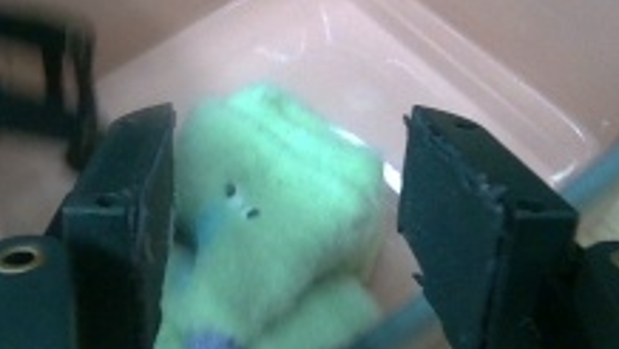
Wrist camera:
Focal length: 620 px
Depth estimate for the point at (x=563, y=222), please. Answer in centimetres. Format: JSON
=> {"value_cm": 7.7}
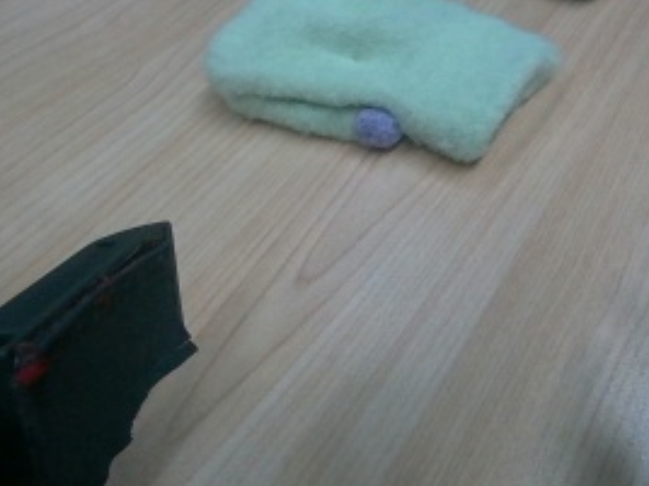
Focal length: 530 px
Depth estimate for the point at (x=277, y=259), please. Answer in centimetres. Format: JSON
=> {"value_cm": 15.4}
